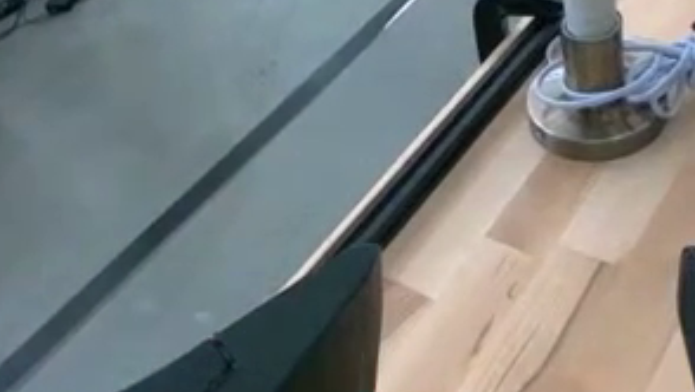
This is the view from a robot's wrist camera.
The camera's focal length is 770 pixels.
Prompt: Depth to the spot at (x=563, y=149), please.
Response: About 50.1 cm

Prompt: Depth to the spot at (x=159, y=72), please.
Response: About 239.1 cm

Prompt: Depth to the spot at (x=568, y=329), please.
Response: About 41.8 cm

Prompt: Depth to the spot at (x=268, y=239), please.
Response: About 177.3 cm

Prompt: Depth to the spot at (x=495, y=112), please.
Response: About 55.2 cm

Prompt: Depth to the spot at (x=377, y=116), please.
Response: About 195.7 cm

